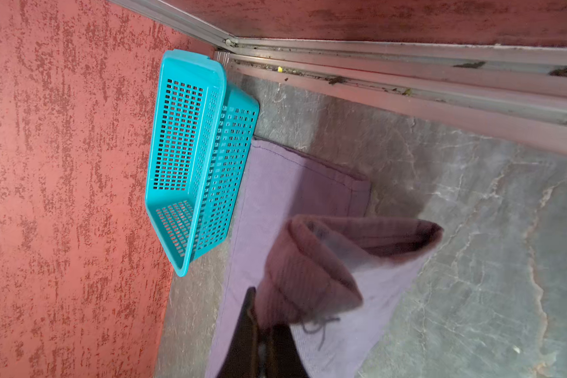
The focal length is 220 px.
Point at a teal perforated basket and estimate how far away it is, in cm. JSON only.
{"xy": [205, 117], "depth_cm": 53.4}
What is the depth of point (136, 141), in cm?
51.9
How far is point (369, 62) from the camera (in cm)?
29.1
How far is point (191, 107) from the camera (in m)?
0.525
